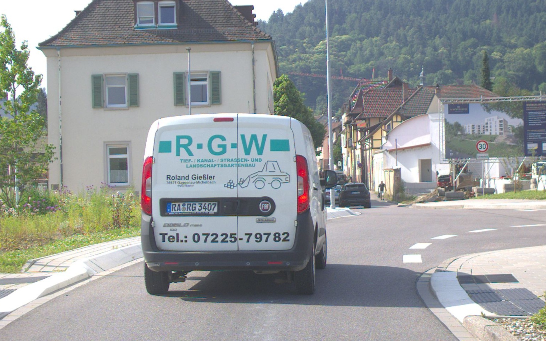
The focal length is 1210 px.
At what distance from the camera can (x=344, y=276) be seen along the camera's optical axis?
570 inches

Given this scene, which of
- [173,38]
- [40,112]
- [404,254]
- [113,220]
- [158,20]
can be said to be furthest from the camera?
[158,20]

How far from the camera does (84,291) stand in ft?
42.4

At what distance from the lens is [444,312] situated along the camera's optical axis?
11254 millimetres

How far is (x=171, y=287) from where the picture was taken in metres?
12.2

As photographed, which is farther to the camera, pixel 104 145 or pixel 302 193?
pixel 104 145

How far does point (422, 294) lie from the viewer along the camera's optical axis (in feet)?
41.2

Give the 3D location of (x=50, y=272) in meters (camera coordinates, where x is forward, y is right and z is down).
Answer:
(14.68, -2.69, 1.23)

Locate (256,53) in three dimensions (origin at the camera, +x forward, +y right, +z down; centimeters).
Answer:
(6215, -83, -597)

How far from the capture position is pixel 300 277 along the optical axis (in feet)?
39.5

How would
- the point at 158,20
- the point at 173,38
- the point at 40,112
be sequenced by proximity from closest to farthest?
the point at 40,112
the point at 173,38
the point at 158,20

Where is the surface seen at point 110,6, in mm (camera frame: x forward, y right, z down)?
(63519, -8500, -8539)

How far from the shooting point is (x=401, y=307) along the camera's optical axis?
11489mm

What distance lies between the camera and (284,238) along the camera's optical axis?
38.0ft

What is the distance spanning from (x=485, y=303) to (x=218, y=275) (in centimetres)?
257

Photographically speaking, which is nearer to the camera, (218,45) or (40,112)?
(40,112)

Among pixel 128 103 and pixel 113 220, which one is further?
pixel 128 103

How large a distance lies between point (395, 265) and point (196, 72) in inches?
1841

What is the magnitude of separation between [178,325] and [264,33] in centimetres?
5235

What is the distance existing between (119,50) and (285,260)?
5170 centimetres

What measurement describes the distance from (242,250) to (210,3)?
5263cm

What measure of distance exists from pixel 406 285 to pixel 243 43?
4934 centimetres

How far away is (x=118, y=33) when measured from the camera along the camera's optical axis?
62416 millimetres
